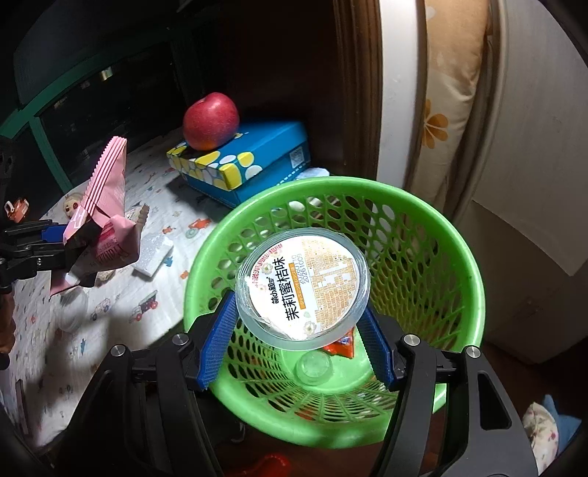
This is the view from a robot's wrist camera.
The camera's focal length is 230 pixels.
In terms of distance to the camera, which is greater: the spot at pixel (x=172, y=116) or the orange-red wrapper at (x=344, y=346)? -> The spot at pixel (x=172, y=116).
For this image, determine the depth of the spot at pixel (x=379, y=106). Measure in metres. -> 0.287 metres.
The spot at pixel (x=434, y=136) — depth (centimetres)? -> 44.1 centimetres.
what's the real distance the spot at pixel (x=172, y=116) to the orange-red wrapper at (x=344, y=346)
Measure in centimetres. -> 95.2 centimetres.
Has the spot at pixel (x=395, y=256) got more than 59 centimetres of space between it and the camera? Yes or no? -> No.
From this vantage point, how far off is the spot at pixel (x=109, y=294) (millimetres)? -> 262 millimetres.
